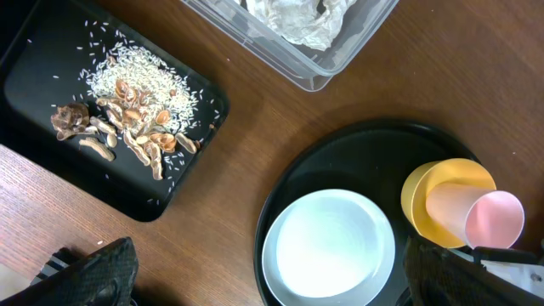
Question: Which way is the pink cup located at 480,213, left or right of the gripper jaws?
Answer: Right.

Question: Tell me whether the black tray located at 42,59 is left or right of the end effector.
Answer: Left.

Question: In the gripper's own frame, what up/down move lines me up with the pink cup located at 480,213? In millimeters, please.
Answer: Down: 129mm.

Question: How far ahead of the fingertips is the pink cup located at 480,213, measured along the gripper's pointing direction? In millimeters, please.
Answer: ~183mm.

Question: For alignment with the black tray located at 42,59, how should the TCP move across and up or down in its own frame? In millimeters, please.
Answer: Left: 276mm; up: 30mm.

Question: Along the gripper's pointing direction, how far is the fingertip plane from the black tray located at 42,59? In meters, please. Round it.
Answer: ~0.27m.

